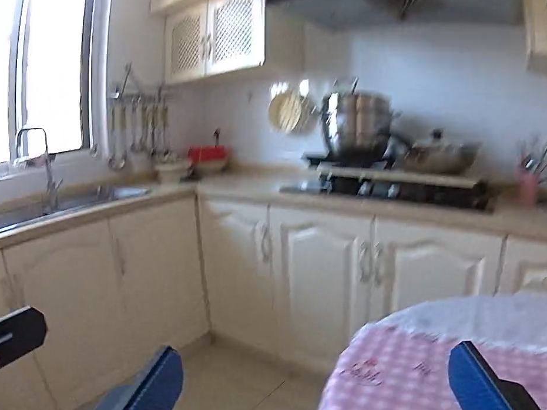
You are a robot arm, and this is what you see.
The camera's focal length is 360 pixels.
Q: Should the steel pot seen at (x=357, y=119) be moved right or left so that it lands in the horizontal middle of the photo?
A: left
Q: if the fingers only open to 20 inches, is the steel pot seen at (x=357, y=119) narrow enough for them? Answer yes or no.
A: Yes
